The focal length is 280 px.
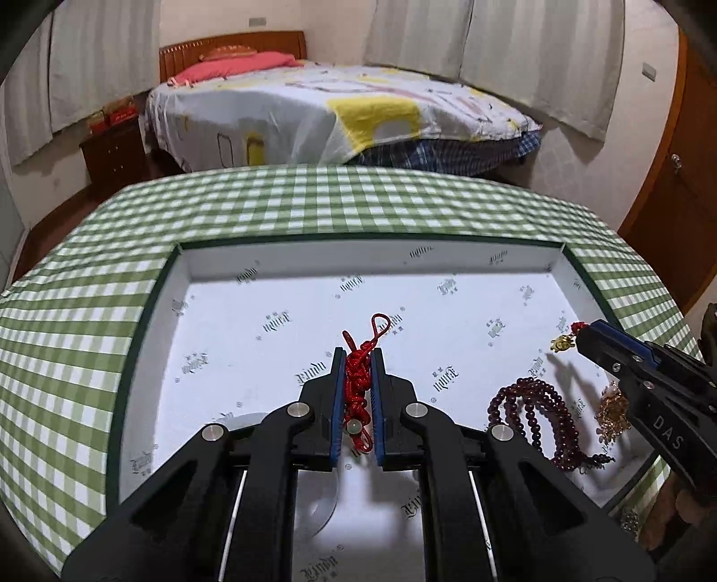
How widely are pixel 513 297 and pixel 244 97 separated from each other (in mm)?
636

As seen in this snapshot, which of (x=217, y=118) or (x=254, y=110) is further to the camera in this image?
(x=217, y=118)

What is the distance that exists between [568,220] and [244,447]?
1.670 feet

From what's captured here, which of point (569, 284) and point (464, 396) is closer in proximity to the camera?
point (464, 396)

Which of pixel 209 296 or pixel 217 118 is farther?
pixel 217 118

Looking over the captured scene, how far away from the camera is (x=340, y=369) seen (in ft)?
0.333

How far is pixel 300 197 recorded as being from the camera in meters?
0.310

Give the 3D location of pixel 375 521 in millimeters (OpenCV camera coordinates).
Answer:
(8, 110, 96)

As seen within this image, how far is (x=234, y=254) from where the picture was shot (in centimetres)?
17.7

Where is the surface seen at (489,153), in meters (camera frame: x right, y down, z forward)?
(0.467, -0.486, 0.826)

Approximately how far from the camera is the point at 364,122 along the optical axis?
39.5 centimetres

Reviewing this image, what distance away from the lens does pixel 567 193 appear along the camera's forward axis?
1.210m

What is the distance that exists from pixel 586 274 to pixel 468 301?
0.400ft

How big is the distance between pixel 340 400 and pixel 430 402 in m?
0.080

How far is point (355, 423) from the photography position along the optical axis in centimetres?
11.0

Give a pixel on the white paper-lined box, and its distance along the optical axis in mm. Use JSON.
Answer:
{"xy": [555, 259], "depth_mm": 217}

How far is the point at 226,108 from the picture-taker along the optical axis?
529 mm

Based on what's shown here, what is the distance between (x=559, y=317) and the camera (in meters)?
0.190
